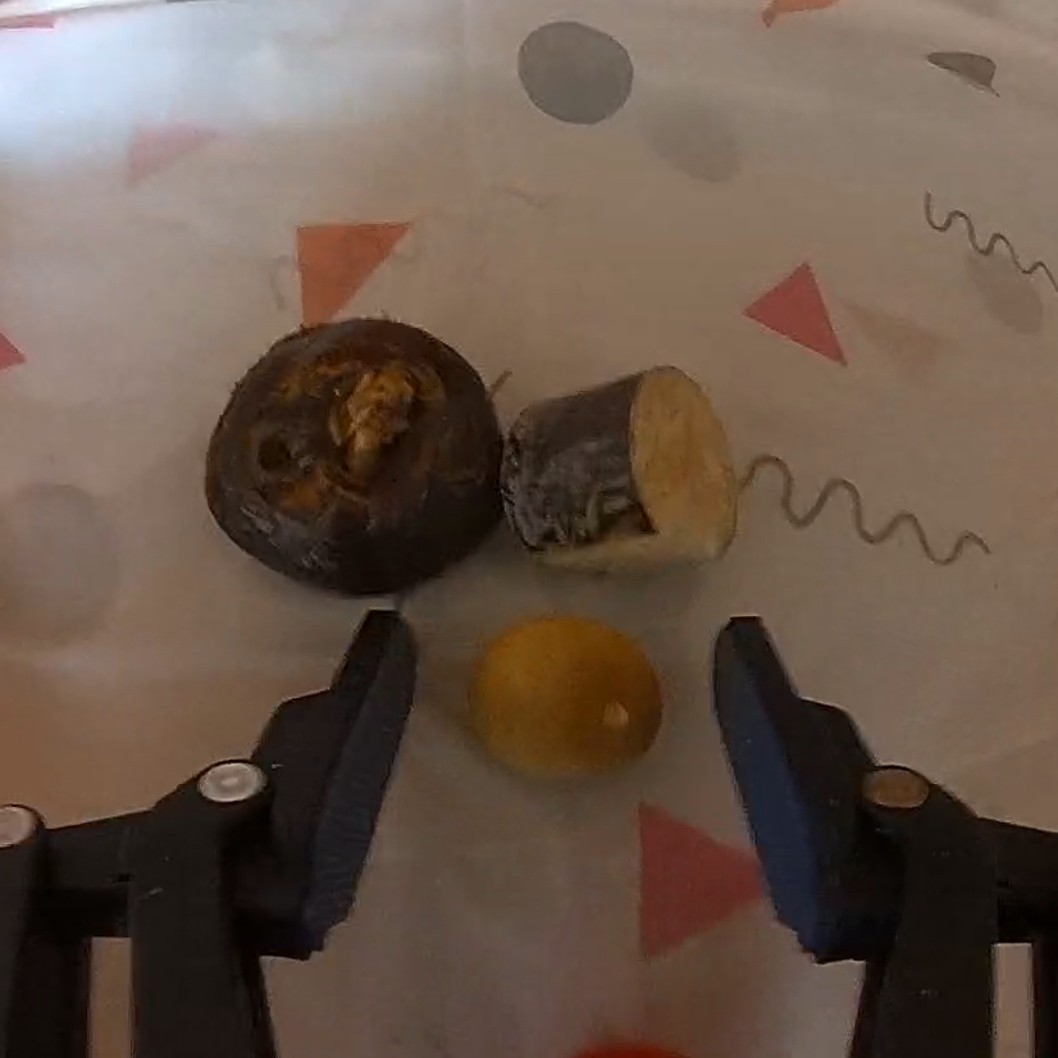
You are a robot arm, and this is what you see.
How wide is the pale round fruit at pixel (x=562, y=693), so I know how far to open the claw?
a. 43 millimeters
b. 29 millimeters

b

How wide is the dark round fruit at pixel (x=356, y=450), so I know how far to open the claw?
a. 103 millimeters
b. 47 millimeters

b

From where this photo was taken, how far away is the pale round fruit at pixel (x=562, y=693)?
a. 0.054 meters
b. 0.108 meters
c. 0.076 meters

b

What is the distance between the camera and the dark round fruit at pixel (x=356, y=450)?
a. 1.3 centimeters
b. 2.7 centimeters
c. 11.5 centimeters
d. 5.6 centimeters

c

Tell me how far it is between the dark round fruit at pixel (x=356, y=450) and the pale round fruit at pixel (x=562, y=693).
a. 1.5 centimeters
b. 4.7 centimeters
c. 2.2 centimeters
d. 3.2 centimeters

b

